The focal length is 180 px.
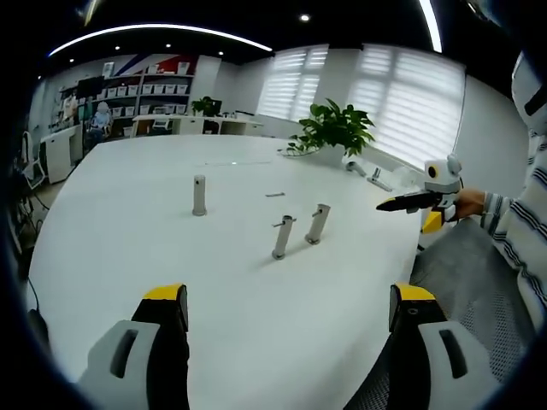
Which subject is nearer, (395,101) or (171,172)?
(171,172)

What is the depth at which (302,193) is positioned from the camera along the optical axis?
47.5cm

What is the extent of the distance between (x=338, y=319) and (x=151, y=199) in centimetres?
36.6

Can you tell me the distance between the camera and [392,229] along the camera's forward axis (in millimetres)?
426

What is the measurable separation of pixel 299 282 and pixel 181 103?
5.221 m

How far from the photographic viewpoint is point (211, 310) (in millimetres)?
150

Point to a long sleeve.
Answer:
[506,224]

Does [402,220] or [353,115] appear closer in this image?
[402,220]

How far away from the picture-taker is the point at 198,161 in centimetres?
51.1

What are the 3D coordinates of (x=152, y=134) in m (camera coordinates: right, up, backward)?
(-3.190, 1.771, -3.172)

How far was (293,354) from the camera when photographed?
5.07 inches

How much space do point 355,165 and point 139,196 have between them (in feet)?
3.246

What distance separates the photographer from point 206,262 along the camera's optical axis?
0.666 feet

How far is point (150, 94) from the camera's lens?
9.292 ft

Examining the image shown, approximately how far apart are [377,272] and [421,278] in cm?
13.9

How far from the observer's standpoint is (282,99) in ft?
10.867

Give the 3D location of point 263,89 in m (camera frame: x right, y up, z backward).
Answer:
(-0.549, 2.886, -3.662)

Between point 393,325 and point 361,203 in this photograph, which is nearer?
point 393,325
